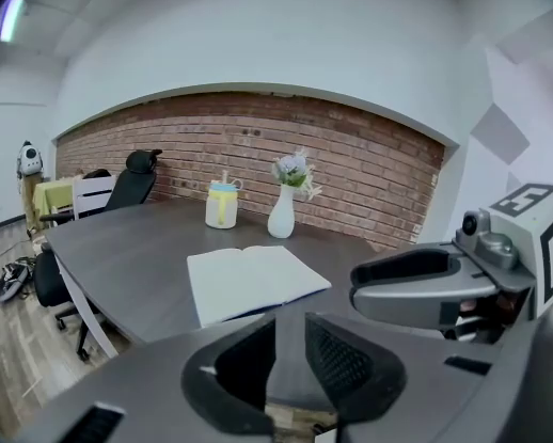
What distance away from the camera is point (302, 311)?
274 mm

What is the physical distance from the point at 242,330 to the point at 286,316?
218 millimetres

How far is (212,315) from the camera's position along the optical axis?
22.5 centimetres

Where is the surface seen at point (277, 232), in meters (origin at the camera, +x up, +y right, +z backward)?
(-0.040, 0.002, -0.611)

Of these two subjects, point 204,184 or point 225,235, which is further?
point 204,184

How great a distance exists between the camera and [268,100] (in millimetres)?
799

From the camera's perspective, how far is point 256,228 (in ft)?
2.21

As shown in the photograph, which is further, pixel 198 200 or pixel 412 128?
pixel 198 200

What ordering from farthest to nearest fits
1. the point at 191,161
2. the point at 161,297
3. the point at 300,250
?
the point at 191,161 → the point at 300,250 → the point at 161,297

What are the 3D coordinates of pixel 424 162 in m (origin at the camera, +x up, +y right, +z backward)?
(0.356, 0.821, -0.678)

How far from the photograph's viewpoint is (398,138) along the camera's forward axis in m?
0.69

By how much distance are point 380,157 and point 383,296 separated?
903 millimetres

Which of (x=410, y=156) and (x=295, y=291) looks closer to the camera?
(x=295, y=291)

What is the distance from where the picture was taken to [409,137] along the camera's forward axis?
0.67m

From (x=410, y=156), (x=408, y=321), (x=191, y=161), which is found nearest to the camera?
(x=408, y=321)

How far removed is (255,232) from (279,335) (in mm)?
455

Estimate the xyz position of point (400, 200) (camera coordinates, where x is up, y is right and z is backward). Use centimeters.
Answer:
(13.4, 69.0, -75.2)

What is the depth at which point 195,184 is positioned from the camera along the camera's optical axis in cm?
99.0

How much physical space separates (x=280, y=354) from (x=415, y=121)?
101.6cm

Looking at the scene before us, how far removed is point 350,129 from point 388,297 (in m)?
0.91

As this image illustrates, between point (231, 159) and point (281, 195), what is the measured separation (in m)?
0.50

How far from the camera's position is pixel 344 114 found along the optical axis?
735 millimetres

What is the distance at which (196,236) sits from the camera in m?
0.50
